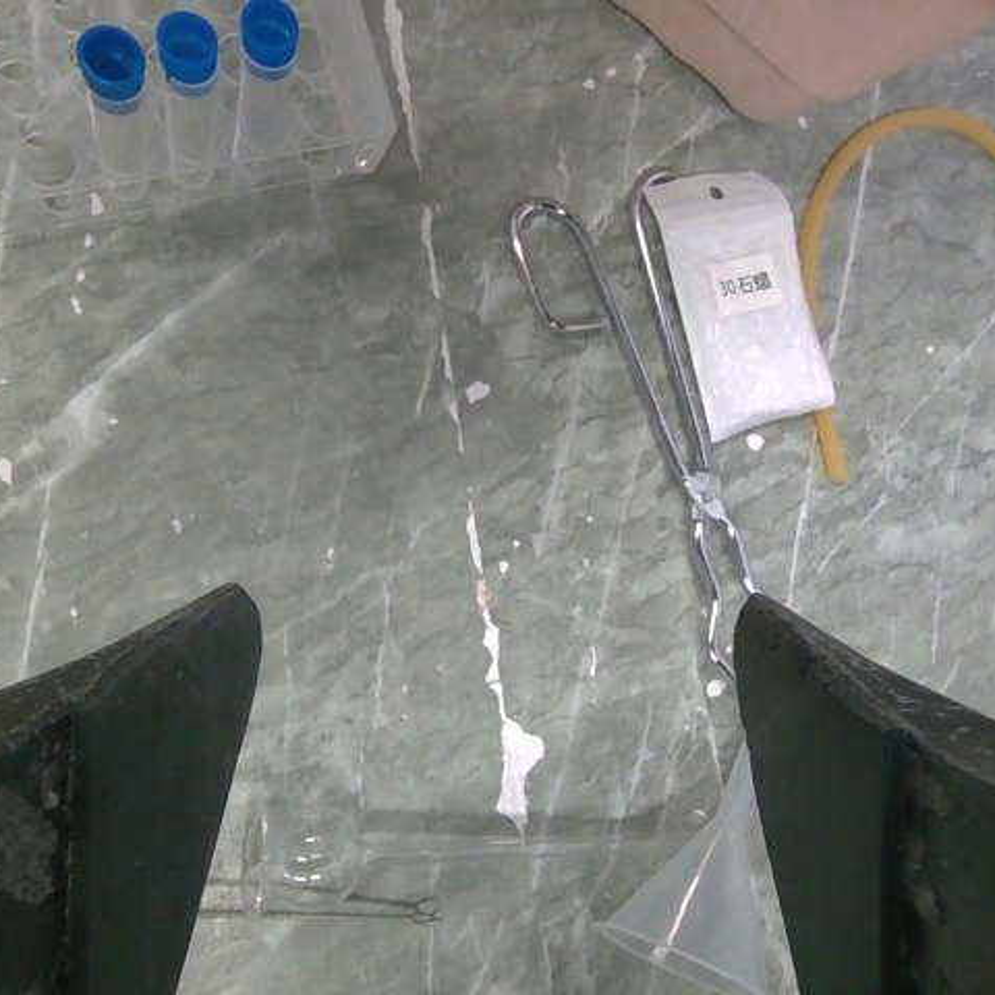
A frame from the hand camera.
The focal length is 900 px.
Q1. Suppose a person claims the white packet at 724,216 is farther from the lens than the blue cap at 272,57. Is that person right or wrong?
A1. Right.

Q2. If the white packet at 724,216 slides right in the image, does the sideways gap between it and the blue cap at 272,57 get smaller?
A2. No.

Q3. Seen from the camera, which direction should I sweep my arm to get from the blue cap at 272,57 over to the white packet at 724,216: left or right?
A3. Right.

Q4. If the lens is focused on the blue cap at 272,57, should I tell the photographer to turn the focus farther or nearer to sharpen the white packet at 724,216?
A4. Farther.

